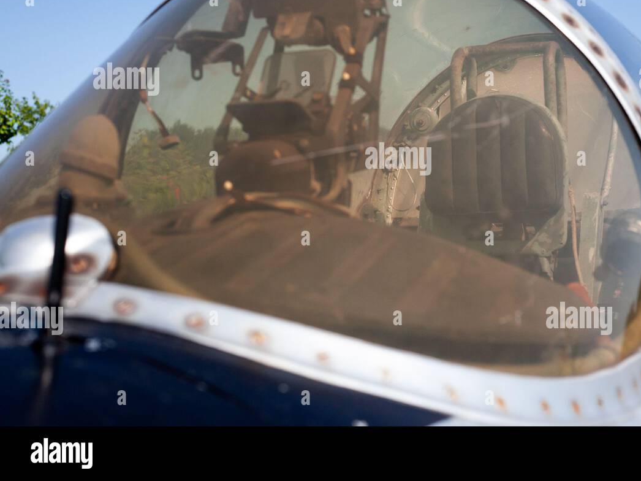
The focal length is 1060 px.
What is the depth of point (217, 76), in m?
1.693
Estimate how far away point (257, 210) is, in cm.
153.8
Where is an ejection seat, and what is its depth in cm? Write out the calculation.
Position in the image: (502, 162)
Endpoints: (497, 255), (507, 43)
Apparent size = sqrt((507 - 497)^2 + (255 - 43)^2) = 212 px
Actual size ≈ 48.6 cm
Distance from the camera = focal length * actual size / apparent size = 1060 * 48.6 / 212 = 243.0 cm
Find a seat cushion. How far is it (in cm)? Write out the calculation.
Position in the image: (497, 159)
Endpoints: (433, 169), (564, 148)
Apparent size = sqrt((564 - 433)^2 + (169 - 148)^2) = 133 px
Actual size ≈ 29.6 cm
Distance from the camera = focal length * actual size / apparent size = 1060 * 29.6 / 133 = 235.9 cm
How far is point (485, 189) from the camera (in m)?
2.434
